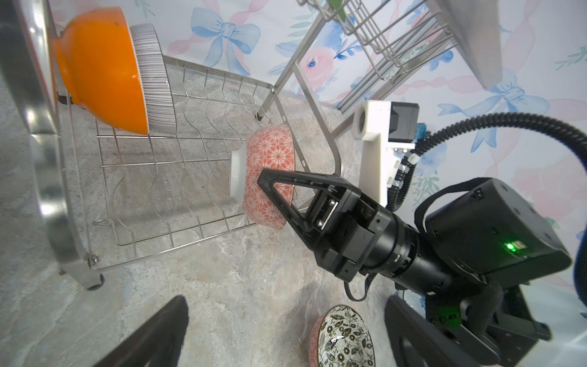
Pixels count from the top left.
Would panning the wrist camera slightly left bring the orange-backed bowl at pixel (94, 51) nearer the image centre? Return JSON. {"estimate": "yes"}
Where would you grab the orange-backed bowl at pixel (94, 51), its right or left side, to pull it in toward the middle of the image? Return JSON. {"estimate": "right"}
